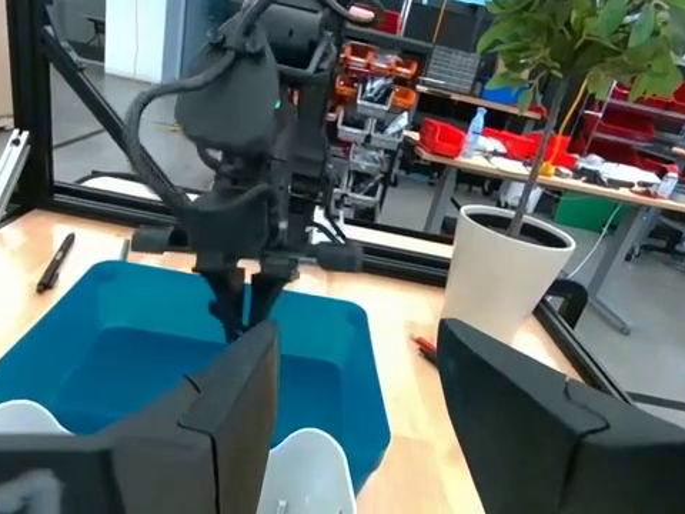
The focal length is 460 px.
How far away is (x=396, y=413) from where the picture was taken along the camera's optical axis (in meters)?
0.415

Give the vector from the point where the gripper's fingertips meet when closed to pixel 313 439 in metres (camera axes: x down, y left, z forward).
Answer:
(0.086, 0.021, 0.155)

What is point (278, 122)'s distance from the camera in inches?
11.60

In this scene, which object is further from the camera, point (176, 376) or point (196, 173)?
point (196, 173)

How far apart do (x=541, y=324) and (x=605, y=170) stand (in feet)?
7.696

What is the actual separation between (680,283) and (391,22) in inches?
118.81

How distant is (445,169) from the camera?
261.7 cm

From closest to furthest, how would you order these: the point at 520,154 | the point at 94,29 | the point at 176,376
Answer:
1. the point at 176,376
2. the point at 520,154
3. the point at 94,29

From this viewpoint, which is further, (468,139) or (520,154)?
(520,154)

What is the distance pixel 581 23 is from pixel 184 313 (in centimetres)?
46.3

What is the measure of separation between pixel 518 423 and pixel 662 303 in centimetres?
392.7

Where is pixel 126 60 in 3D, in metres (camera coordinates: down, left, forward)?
(-2.158, 2.381, 4.902)

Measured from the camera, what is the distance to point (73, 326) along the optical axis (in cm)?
36.1

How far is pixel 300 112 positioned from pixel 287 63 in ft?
0.765

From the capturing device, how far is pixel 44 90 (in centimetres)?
55.8

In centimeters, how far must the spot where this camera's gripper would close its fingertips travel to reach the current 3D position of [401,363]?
39.3

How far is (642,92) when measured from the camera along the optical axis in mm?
482

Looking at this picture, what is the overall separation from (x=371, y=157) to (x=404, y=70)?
0.415 meters

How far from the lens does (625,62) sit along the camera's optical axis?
45.4cm

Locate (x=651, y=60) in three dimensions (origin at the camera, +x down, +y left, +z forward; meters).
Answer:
(-0.182, -0.286, 0.445)

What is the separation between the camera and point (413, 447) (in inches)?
15.05

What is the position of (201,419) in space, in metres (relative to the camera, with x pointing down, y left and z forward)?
(0.022, 0.019, 0.060)

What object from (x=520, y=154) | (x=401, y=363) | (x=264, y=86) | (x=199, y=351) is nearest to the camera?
(x=264, y=86)

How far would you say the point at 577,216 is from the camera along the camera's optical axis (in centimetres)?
404.4

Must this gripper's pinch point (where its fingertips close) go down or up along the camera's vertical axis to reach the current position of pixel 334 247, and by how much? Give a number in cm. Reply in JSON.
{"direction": "up", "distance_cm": 2.6}

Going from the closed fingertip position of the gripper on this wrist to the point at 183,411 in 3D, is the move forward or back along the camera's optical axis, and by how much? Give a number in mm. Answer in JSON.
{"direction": "back", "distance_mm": 48}

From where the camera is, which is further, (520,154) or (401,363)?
(520,154)
